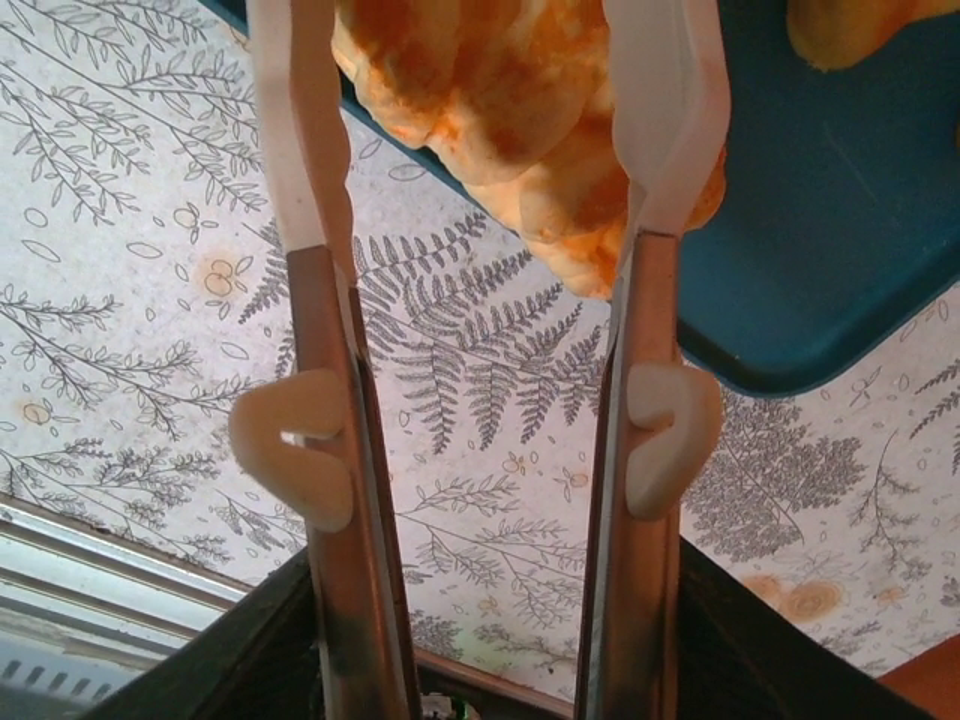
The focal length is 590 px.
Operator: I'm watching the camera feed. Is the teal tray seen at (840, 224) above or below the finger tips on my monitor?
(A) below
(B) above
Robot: (B)
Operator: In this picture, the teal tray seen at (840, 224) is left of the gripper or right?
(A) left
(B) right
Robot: (B)
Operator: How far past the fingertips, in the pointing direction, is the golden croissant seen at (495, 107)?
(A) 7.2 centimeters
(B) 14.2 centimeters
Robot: (A)
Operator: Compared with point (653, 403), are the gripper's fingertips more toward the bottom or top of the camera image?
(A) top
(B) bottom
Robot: (B)
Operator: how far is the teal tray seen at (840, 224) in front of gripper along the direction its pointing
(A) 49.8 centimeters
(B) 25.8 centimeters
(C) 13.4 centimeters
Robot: (C)
